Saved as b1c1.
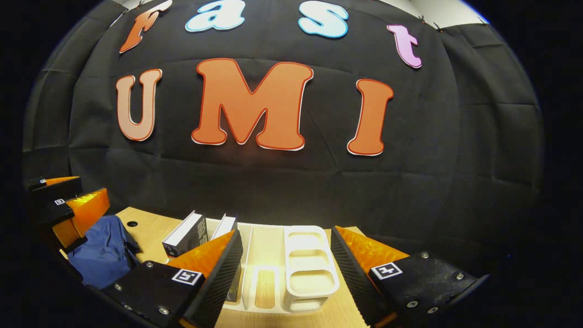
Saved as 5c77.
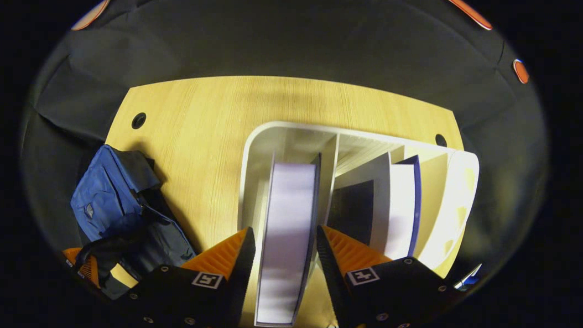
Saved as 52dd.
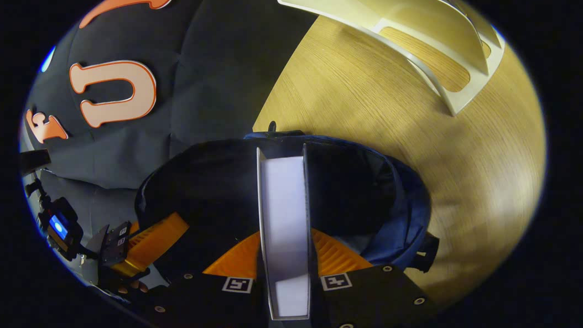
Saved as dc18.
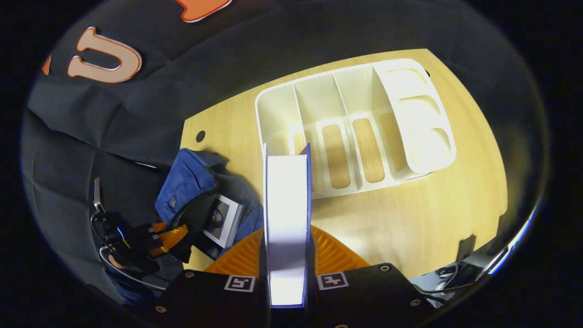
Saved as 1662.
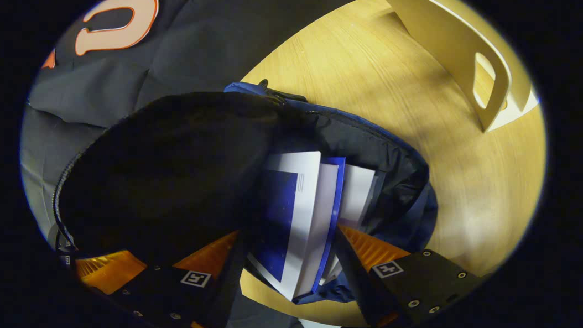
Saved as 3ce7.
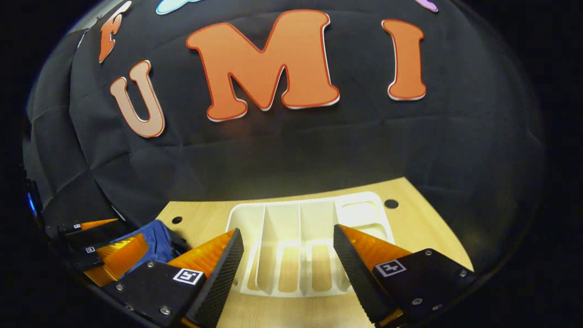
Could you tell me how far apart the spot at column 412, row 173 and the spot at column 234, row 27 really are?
Approximately 803 millimetres.
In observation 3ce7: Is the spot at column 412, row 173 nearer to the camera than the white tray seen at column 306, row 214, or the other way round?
The white tray seen at column 306, row 214.
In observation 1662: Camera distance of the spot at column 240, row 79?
Approximately 545 millimetres.
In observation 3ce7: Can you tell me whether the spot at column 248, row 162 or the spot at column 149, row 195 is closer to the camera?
The spot at column 248, row 162.
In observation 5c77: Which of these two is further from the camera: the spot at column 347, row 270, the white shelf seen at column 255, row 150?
The white shelf seen at column 255, row 150.
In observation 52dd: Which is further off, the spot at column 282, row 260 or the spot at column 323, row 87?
The spot at column 323, row 87.
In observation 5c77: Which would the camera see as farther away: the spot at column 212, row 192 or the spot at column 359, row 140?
The spot at column 212, row 192.
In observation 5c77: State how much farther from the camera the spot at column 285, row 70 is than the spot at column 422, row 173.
Approximately 128 millimetres.
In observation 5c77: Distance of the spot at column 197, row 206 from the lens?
Approximately 306 millimetres.
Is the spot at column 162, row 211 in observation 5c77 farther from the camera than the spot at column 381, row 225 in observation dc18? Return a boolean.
False
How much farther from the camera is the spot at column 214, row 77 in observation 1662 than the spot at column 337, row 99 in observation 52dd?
177 millimetres.
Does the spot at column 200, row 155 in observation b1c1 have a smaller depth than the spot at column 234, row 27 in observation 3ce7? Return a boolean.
False
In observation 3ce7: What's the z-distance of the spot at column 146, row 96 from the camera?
Approximately 374 millimetres.
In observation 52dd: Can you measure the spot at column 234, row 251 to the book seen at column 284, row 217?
Approximately 45 millimetres.
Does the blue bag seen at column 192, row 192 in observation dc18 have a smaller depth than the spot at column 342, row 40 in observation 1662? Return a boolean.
False
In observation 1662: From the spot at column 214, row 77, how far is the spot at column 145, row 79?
Approximately 249 millimetres.
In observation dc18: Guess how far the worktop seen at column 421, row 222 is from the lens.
Approximately 306 millimetres.
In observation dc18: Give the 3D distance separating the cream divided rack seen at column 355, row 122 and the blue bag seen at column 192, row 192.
Approximately 506 millimetres.
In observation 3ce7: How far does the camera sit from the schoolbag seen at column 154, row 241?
Approximately 370 millimetres.
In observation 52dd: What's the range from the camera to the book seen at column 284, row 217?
Approximately 113 millimetres.
